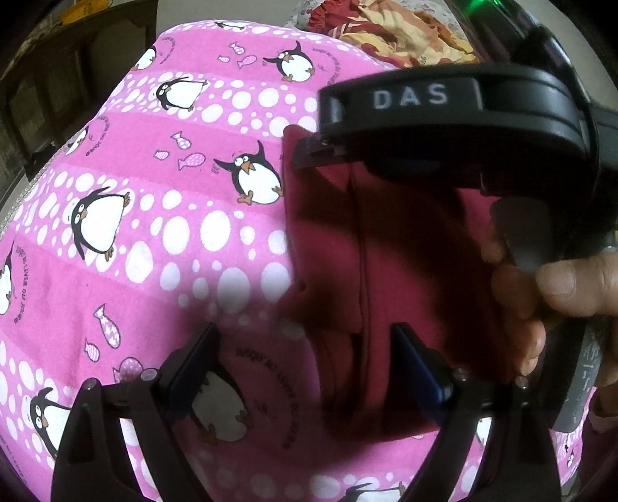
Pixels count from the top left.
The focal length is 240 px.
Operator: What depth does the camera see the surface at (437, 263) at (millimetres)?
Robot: 128 mm.
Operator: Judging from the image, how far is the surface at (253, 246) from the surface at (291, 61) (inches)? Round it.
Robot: Close to 8 in.
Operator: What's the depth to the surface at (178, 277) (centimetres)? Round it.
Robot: 12 cm from the camera.
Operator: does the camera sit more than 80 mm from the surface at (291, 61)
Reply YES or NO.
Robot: YES
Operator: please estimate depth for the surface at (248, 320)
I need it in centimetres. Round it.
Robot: Depth: 12 cm.
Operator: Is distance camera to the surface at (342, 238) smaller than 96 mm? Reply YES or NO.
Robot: NO
